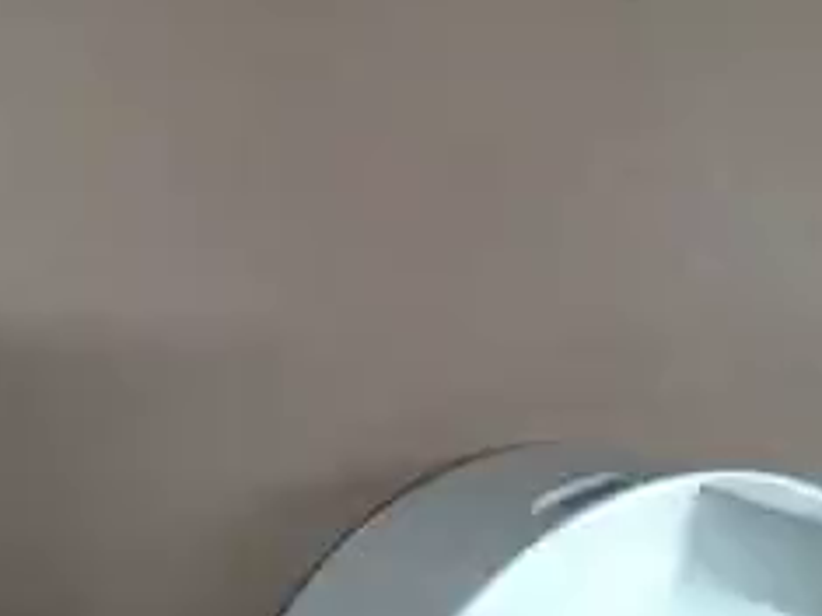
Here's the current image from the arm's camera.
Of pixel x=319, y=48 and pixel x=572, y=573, pixel x=319, y=48 is lower.
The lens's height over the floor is 0.17 m.
